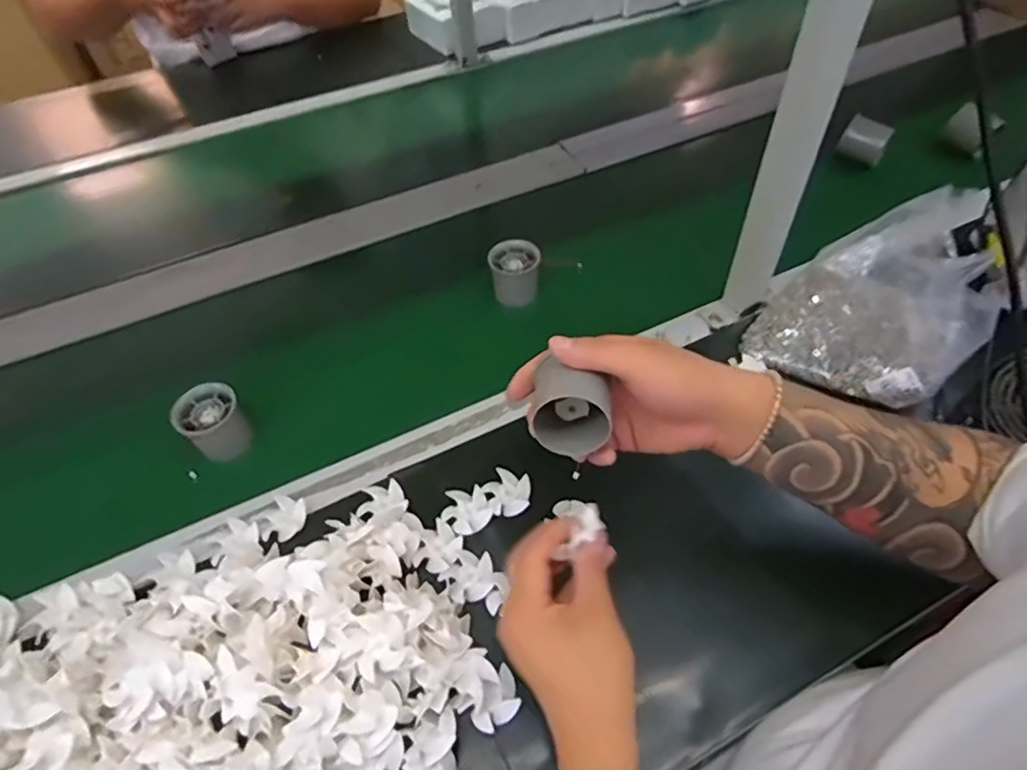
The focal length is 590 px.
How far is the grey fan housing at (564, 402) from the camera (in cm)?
38.7
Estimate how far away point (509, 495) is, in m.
0.515
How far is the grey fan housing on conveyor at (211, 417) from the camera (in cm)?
57.0
